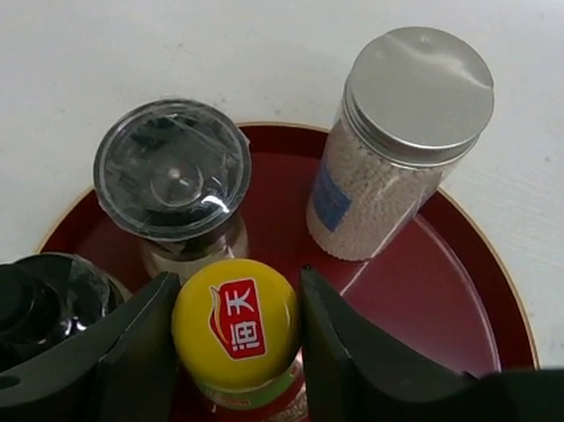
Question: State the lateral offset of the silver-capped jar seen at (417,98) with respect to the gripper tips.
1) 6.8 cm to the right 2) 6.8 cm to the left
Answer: 1) 6.8 cm to the right

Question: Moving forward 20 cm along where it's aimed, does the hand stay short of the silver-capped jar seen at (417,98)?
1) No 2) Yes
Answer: 1) No

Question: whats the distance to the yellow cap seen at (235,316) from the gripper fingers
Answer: 2.4 cm

